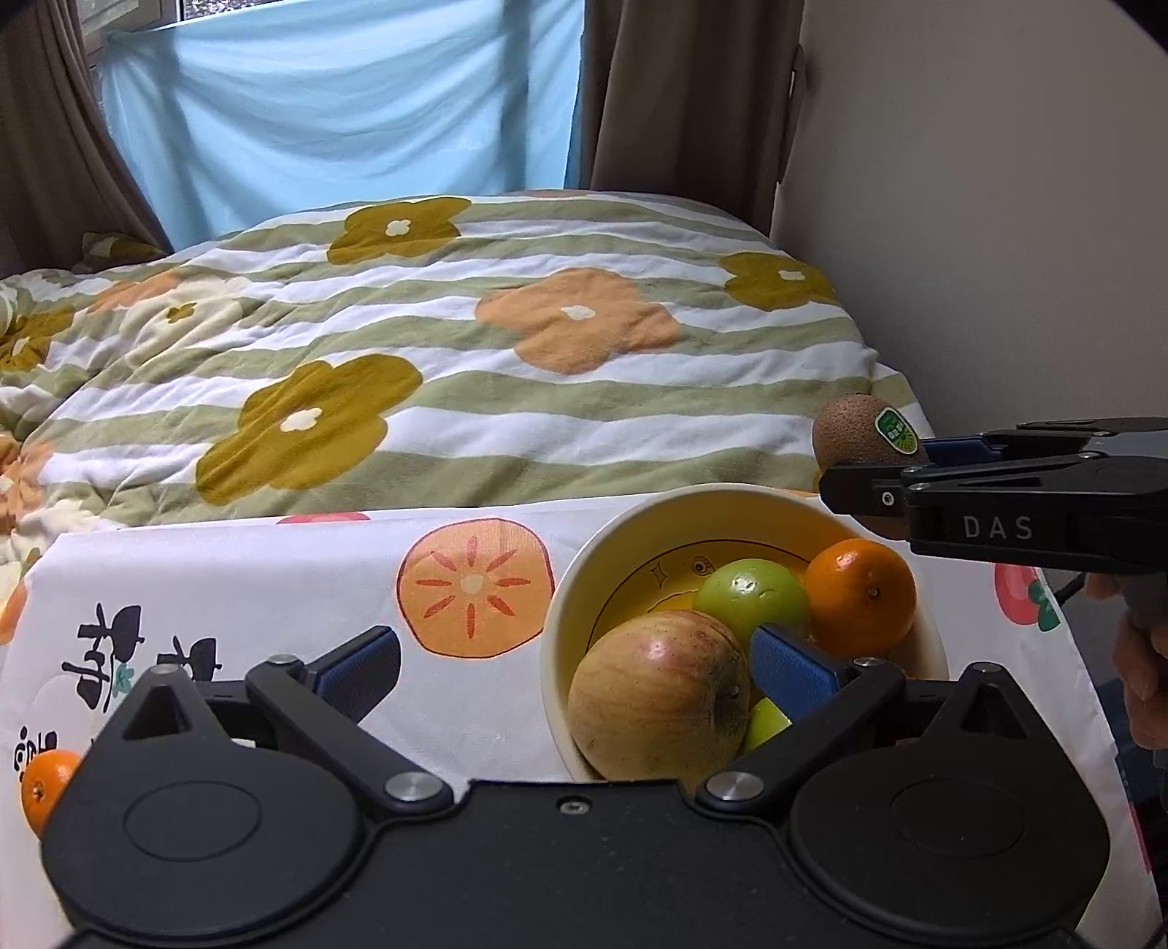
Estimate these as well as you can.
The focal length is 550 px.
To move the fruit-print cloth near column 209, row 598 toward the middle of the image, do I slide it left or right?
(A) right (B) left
(A)
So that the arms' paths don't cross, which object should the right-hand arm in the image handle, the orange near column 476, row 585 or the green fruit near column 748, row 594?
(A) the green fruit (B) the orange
(A)
